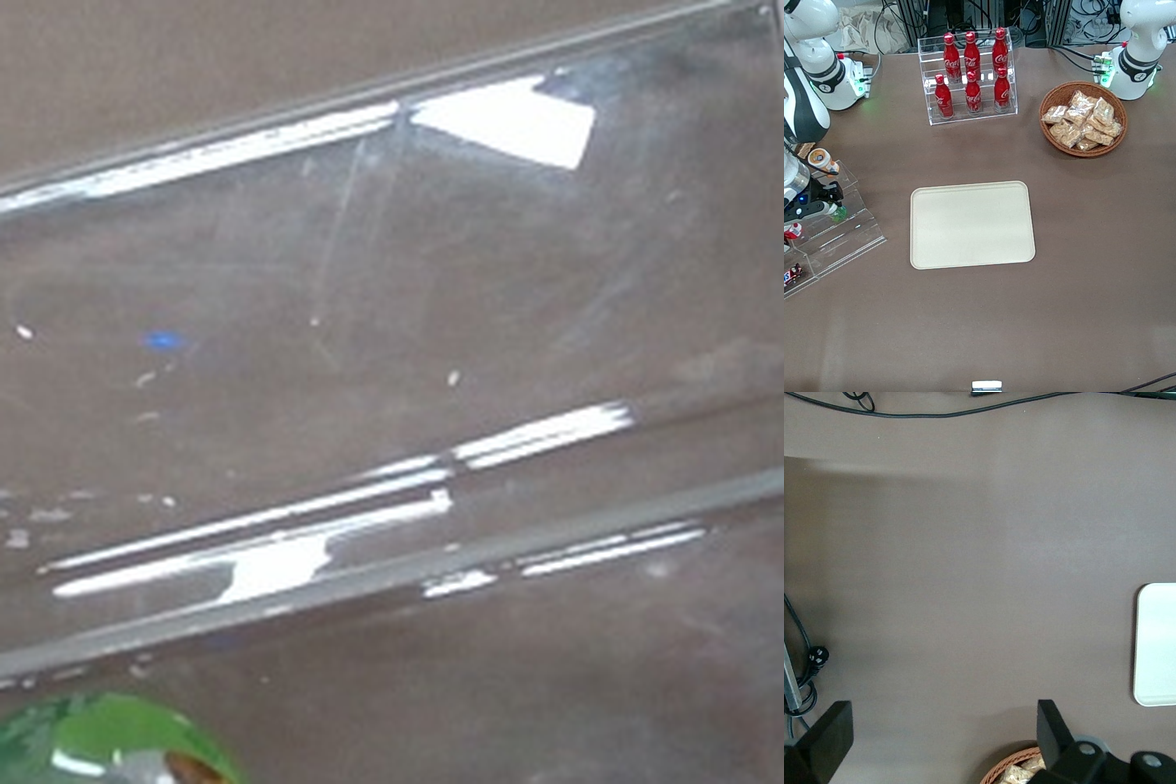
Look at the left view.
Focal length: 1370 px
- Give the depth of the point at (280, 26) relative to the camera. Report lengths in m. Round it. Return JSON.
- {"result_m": 0.29}
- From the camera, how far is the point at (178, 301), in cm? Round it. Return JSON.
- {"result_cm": 29}
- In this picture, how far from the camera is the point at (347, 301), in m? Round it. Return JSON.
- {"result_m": 0.29}
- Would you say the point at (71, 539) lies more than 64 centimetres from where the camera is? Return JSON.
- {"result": false}
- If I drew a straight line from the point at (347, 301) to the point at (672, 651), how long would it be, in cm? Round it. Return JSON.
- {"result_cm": 10}
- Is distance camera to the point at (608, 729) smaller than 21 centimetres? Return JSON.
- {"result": false}
